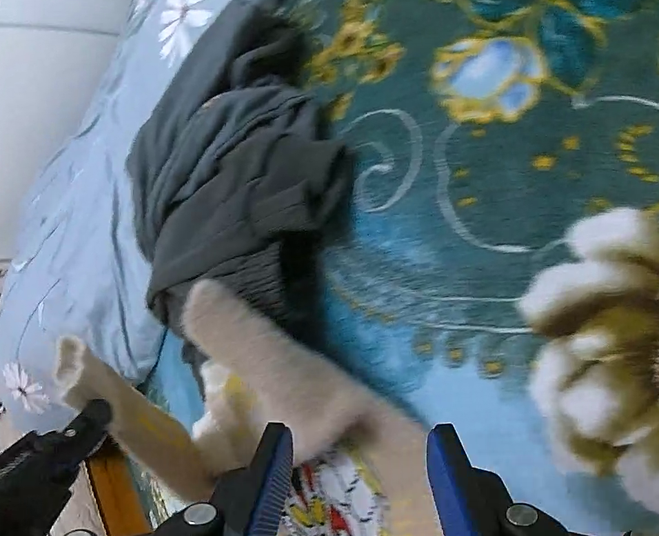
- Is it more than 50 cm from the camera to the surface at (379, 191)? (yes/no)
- No.
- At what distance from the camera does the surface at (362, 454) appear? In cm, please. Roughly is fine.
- Approx. 31 cm.
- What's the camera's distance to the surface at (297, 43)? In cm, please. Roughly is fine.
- Approx. 38 cm.
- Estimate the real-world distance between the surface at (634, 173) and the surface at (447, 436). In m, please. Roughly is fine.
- Approx. 0.17 m.
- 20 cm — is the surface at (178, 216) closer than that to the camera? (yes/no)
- No.
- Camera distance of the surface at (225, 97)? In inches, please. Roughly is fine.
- Approx. 14 in.
